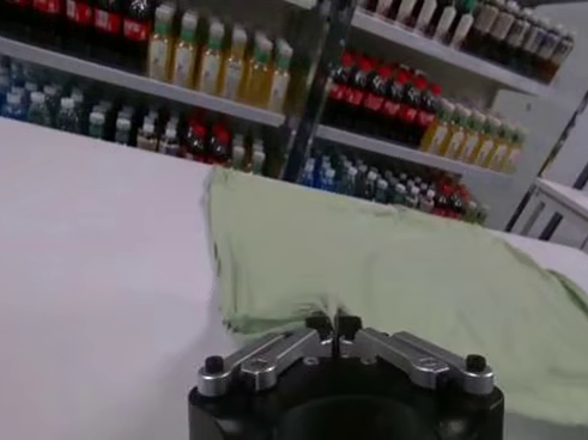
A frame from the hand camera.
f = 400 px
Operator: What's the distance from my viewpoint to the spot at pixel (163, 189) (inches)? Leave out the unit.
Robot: 19.4
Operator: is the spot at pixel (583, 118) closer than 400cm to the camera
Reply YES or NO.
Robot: YES.
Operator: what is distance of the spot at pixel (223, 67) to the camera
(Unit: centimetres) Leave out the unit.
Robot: 121.5
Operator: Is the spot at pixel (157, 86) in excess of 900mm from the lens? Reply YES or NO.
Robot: YES.
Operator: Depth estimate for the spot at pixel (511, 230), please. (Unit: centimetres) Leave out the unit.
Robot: 151.5
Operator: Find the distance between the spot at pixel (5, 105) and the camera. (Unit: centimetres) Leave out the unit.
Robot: 114.8
